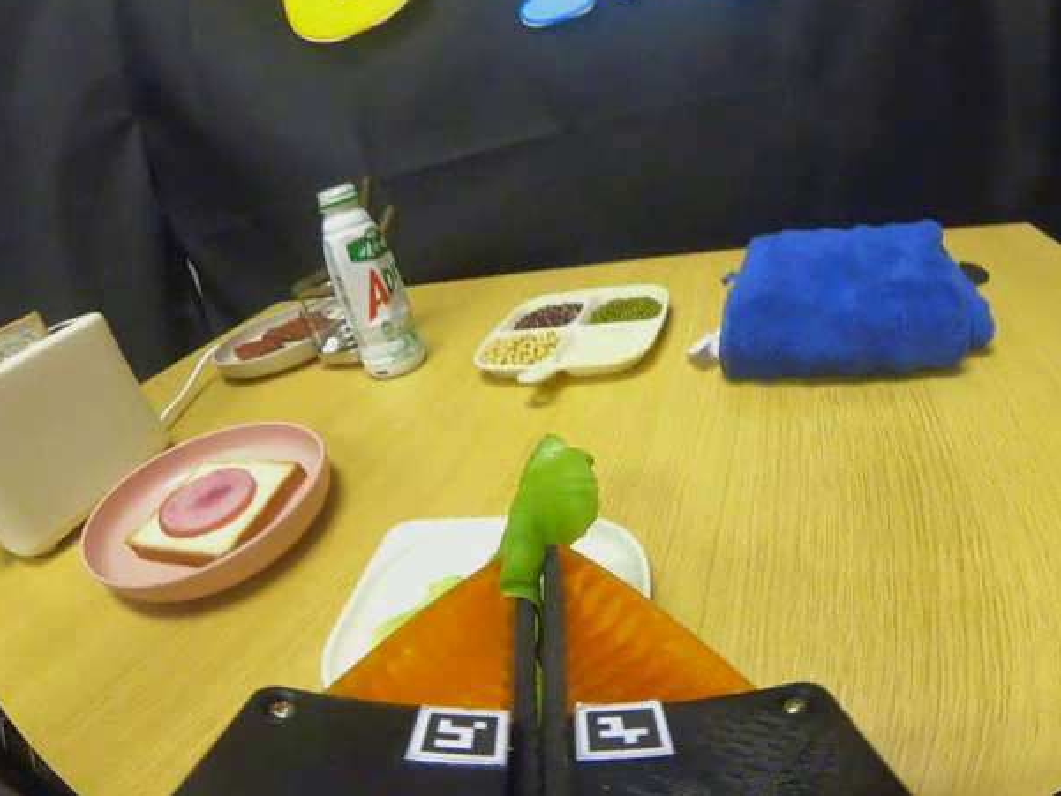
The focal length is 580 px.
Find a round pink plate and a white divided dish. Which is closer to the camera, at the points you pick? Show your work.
Round pink plate: at (140, 572), depth: about 27.9 cm
White divided dish: at (617, 348), depth: about 45.8 cm
Compare the depths: 27.9 < 45.8
Closer: round pink plate
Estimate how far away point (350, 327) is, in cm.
54.4
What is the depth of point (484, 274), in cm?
88.2
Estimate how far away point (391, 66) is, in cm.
78.1
